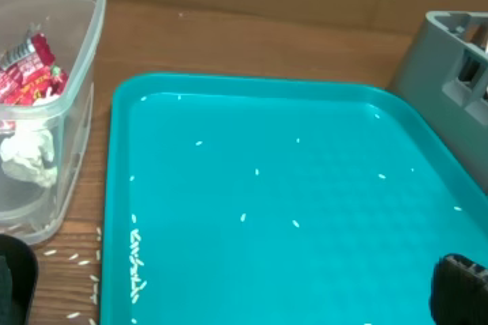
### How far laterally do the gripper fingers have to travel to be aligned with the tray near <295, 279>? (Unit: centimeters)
4.7 centimeters right

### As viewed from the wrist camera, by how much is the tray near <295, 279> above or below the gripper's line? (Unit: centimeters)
14.5 centimeters down

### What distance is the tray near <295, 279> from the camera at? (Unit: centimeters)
roughly 28.1 centimeters

